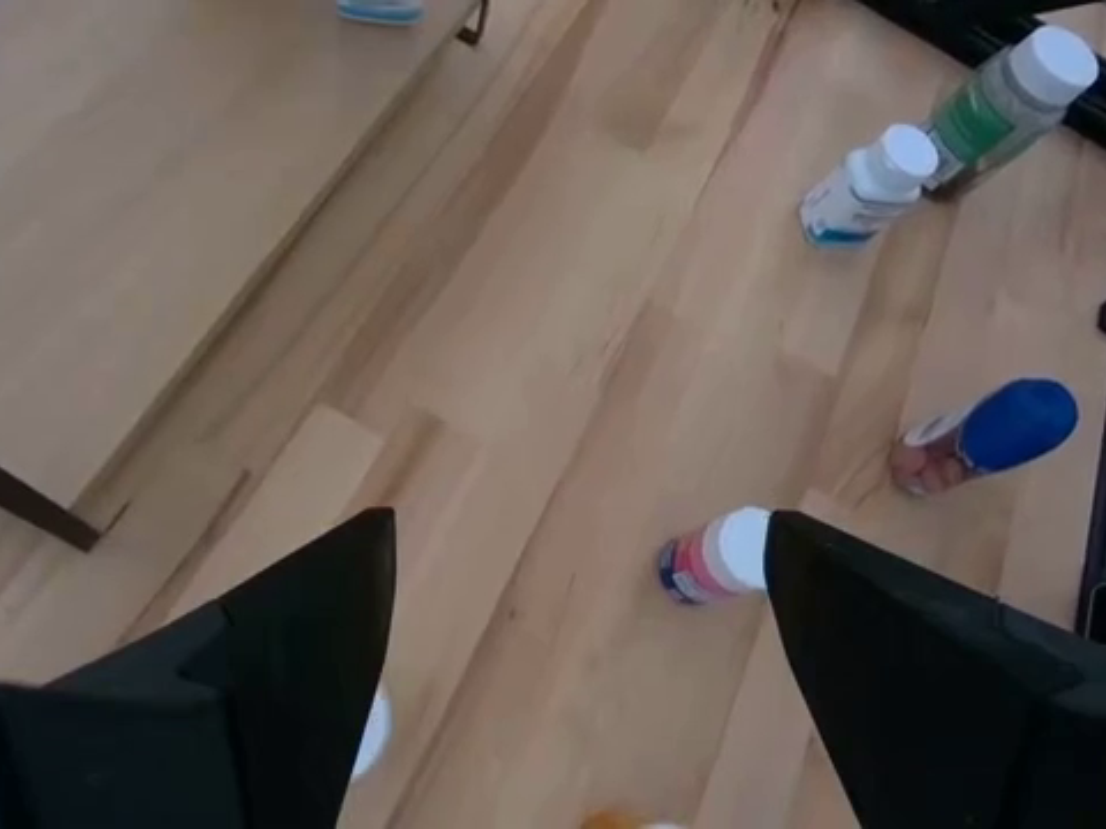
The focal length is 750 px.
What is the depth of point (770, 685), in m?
0.411
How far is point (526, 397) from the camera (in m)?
0.434
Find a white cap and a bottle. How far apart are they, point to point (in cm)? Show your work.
White cap: at (902, 160), depth ≈ 45.4 cm
Bottle: at (867, 192), depth ≈ 47.1 cm
Offset in the image plane ≈ 2.0 cm
Depth offset = 47.1 − 45.4 = 1.7 cm
Straight-line distance = √(offset in the image plane² + depth offset²) = √(2.0² + 1.7²) = 2.6 cm
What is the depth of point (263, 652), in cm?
6.5
